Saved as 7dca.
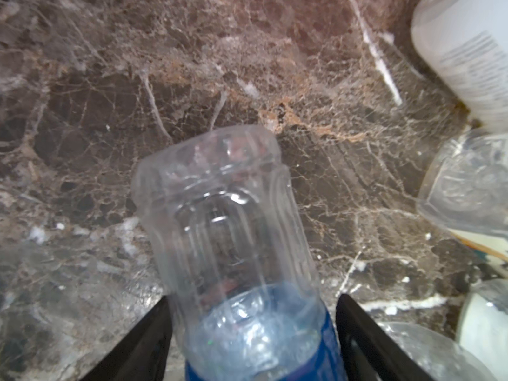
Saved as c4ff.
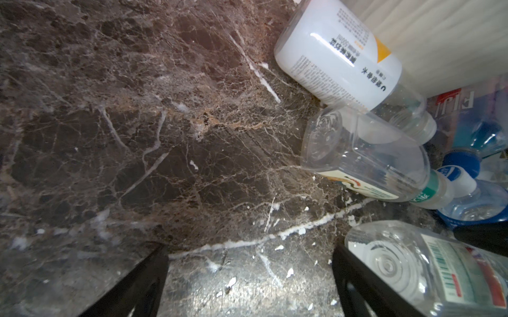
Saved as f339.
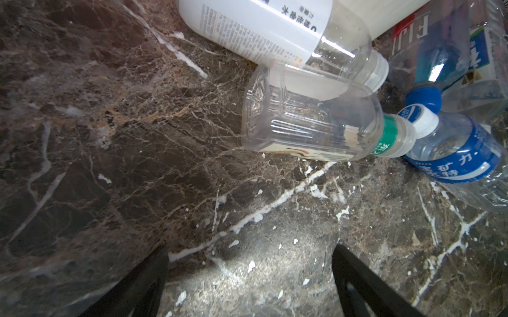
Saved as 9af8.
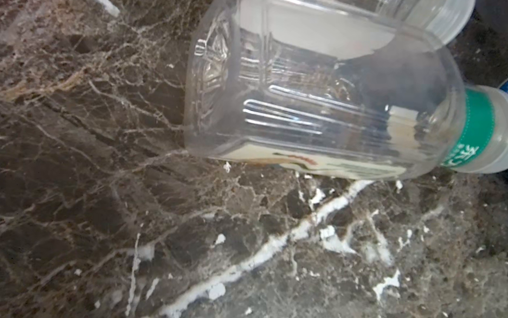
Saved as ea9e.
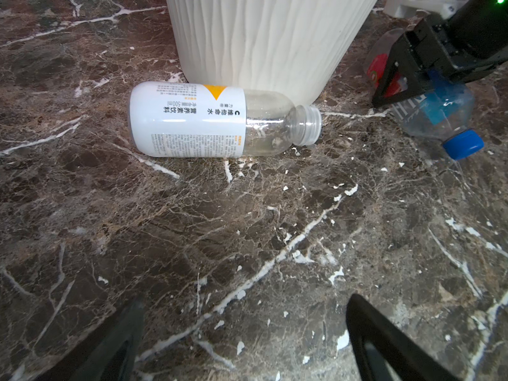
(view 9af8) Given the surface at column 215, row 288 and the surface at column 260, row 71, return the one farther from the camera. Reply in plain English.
The surface at column 215, row 288, I'd say.

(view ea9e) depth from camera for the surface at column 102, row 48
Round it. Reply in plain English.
It's 0.28 m away.

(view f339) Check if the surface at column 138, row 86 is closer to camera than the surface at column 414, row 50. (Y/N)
Y

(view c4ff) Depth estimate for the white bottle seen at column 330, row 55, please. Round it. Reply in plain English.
About 0.15 m from the camera.

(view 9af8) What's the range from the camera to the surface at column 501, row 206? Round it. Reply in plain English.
0.26 m.

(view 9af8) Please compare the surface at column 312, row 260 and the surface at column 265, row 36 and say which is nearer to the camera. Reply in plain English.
The surface at column 265, row 36 is closest.

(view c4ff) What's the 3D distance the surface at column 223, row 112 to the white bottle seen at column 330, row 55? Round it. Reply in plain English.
Looks like 0.10 m.

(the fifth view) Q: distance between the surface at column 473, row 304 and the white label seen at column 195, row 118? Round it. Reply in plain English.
Roughly 0.32 m.

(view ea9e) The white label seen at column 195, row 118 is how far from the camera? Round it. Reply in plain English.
0.19 m or so.

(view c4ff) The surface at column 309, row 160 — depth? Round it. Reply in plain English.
Maybe 0.17 m.

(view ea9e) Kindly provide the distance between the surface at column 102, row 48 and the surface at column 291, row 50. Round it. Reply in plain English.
Roughly 0.27 m in a straight line.

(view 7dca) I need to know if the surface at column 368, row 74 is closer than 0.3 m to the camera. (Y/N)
Y

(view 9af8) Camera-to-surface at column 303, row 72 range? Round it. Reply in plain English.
Close to 0.13 m.

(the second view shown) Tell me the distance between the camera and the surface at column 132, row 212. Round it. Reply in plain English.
Its depth is about 0.14 m.

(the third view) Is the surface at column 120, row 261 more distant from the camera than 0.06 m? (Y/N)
Y

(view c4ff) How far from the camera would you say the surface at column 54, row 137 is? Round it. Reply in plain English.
0.13 m or so.

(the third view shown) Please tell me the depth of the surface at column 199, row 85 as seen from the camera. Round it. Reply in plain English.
The surface at column 199, row 85 sits about 0.16 m away.

